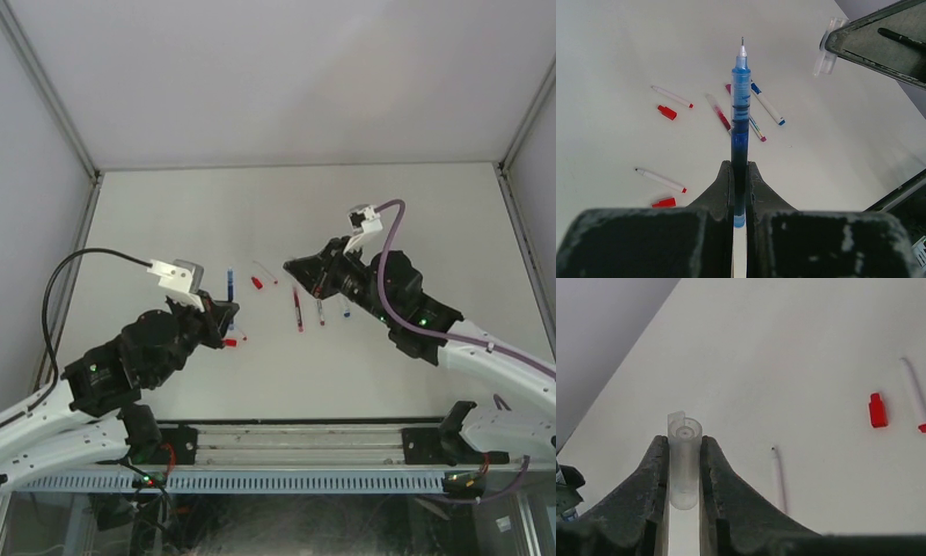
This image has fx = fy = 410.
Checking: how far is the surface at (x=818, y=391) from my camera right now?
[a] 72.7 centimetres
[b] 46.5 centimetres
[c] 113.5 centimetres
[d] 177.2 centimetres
b
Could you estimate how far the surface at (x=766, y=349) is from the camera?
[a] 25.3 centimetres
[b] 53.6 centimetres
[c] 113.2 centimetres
b
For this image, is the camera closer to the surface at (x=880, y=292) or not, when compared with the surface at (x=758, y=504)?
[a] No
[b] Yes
a
